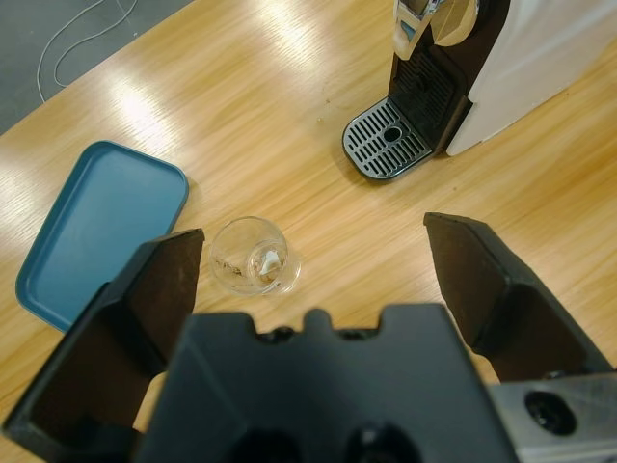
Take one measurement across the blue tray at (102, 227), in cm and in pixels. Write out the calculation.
True size ≈ 24.5 cm
Edge pixels: (52, 325), (146, 155)
Size in pixels = √((146 − 52)² + (325 − 155)²) = 194 px
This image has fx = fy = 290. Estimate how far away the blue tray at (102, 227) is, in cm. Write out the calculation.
Depth = focal length × true size ÷ size in pixels = 290 × 24.5 ÷ 194 = 36.6 cm
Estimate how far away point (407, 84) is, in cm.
27.6
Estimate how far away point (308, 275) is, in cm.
32.7
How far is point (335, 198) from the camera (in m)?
0.34
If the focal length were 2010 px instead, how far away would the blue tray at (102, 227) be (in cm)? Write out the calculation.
Depth = focal length × true size ÷ size in pixels = 2010 × 24.5 ÷ 194 = 253.8 cm
